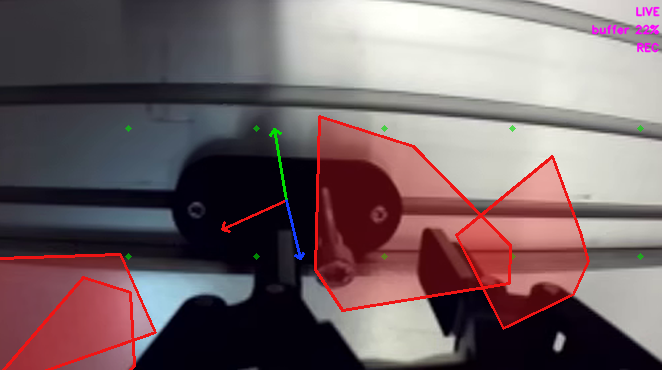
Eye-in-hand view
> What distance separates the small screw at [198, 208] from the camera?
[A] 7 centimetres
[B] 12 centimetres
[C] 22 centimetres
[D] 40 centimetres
C
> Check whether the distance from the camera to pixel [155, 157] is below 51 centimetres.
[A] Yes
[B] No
A
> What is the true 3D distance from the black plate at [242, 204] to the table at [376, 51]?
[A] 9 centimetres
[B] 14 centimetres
A
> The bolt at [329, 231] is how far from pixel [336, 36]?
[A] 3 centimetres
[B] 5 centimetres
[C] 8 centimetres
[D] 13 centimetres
C
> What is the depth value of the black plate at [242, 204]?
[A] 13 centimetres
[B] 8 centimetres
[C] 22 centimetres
C
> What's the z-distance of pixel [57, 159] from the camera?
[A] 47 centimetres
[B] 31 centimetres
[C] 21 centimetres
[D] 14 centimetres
C
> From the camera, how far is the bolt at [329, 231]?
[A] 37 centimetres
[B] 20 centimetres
B
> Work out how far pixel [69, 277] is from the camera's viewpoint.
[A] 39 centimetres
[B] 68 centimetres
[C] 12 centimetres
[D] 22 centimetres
D
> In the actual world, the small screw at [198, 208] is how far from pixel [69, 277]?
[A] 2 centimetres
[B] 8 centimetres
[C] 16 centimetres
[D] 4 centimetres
B
